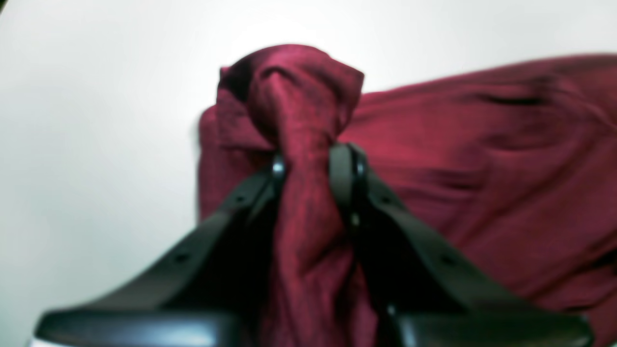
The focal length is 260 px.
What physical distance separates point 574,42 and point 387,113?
0.167 m

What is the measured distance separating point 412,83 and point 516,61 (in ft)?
0.270

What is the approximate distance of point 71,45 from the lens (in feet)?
0.839

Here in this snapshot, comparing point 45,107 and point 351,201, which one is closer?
point 351,201

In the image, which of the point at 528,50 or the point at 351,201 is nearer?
the point at 351,201

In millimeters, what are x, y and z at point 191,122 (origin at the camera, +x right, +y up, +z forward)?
(-98, 43, 209)

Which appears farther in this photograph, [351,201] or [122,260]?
[122,260]

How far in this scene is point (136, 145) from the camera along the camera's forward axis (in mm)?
207

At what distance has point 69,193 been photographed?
19.8cm

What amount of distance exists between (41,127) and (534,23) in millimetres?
426

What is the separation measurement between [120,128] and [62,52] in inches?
5.07

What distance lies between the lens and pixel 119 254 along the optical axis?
0.584 feet

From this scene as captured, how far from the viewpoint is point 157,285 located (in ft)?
0.177

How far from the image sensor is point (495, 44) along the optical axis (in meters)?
0.207

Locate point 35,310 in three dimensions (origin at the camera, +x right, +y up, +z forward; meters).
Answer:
(-0.187, -0.090, 0.171)

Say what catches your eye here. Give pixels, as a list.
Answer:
- t-shirt (299, 96)

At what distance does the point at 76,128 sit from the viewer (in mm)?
219

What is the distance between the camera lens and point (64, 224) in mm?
190
